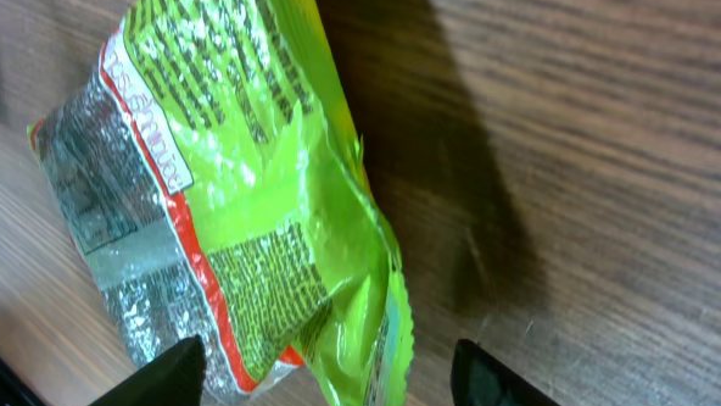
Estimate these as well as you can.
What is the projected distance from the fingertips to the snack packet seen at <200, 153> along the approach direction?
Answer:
2.2 centimeters
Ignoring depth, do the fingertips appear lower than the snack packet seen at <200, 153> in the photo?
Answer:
yes
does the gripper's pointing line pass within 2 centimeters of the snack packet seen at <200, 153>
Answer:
no
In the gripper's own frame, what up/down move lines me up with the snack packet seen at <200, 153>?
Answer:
up 4.4 centimeters
